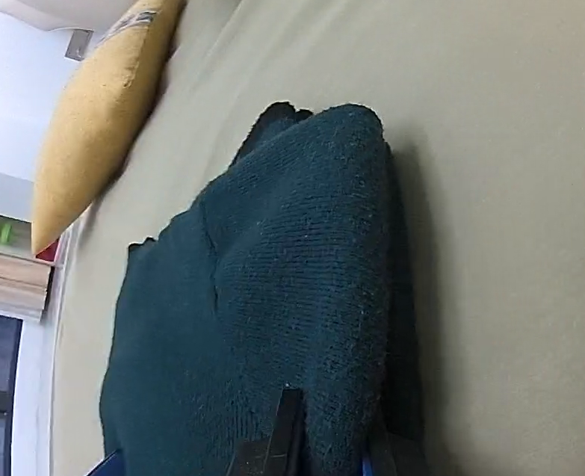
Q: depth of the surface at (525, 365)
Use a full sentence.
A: In this image, the depth of the surface at (525, 365) is roughly 0.08 m.
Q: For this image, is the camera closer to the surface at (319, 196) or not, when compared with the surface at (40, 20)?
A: yep
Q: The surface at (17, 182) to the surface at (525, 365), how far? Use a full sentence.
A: In the real scene, the surface at (17, 182) and the surface at (525, 365) are separated by 2.27 m, point to point.
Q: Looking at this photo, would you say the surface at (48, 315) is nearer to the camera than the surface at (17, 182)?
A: nope
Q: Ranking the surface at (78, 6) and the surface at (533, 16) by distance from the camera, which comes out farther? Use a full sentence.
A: Between the surface at (78, 6) and the surface at (533, 16), the object deeper in the scene is the surface at (78, 6).
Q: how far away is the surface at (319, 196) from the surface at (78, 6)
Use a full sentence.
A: The straight-line distance between the surface at (78, 6) and the surface at (319, 196) is 1.83 m.
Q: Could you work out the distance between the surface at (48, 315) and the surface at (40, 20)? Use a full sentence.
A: The straight-line distance between the surface at (48, 315) and the surface at (40, 20) is 1.56 m.
